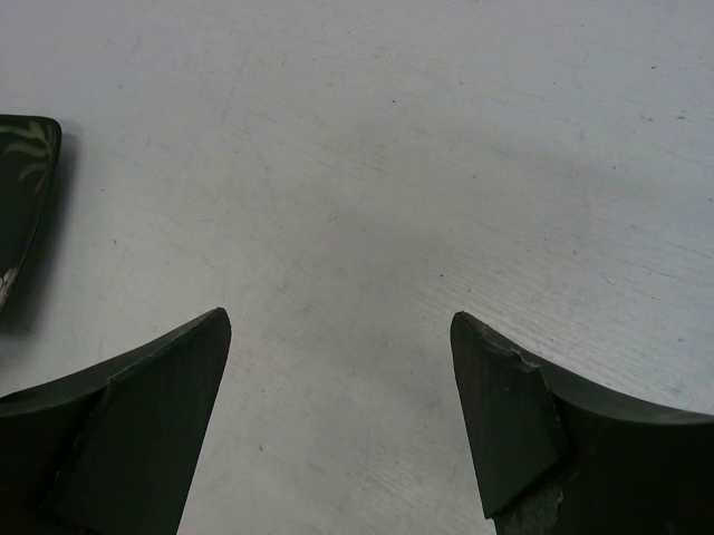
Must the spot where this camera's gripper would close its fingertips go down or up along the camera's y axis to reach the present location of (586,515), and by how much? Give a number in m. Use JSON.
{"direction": "down", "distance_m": 0.021}

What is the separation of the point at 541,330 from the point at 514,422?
0.166 m

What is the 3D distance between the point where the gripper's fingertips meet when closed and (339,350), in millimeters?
122

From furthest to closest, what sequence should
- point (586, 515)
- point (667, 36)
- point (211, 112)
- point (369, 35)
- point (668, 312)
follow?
point (211, 112)
point (369, 35)
point (667, 36)
point (668, 312)
point (586, 515)

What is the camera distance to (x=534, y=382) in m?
0.087

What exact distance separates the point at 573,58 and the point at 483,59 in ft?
0.178

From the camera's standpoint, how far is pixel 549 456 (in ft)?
0.245

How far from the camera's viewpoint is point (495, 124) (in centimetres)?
27.1

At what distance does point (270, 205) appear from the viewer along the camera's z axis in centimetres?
29.9

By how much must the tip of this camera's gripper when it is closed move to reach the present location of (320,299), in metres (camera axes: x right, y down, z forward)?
(-0.017, -0.001, 0.128)

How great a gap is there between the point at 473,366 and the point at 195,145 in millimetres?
281

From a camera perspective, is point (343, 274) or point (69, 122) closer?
point (343, 274)

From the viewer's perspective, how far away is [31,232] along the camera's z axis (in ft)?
1.052

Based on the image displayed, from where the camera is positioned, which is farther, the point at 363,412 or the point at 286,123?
the point at 286,123

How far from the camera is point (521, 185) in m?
0.260

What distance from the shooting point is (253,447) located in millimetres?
269

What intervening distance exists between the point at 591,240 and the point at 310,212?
0.560 feet

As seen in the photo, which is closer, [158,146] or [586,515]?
[586,515]

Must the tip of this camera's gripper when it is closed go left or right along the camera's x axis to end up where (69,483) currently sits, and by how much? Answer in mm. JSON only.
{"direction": "left", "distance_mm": 39}

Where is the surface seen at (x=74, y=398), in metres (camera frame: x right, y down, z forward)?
(-0.049, 0.021, 0.074)

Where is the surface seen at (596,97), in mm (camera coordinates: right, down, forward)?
(143, -106, 259)

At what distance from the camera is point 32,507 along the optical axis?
64 mm

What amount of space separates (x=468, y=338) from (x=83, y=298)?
30.7cm

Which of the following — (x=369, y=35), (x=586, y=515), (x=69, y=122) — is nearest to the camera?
(x=586, y=515)

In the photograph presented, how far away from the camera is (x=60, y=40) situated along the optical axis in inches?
15.06

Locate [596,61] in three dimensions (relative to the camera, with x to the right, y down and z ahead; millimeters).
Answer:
(145, -129, 263)

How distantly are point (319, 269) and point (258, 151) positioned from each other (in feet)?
0.329
